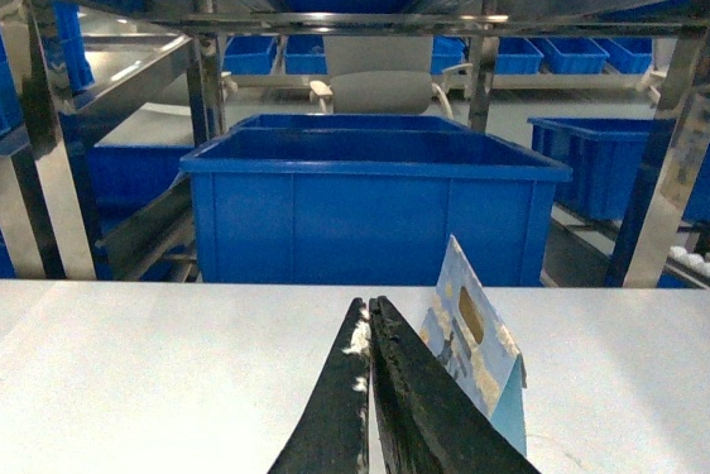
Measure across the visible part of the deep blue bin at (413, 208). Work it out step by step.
Physical span ≈ 43.8 cm
Edges: (194, 204), (550, 211)
Span in the image = √((550 − 194)² + (211 − 204)²) = 356 px
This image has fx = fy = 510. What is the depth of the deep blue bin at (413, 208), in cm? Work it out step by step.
Depth = focal length × physical span ÷ span in the image = 510 × 43.8 ÷ 356 = 62.7 cm
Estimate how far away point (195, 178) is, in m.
0.63
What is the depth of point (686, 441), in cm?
40.7
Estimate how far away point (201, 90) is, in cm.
116.7
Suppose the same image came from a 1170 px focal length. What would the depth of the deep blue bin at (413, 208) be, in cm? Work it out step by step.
Depth = focal length × physical span ÷ span in the image = 1170 × 43.8 ÷ 356 = 143.9 cm
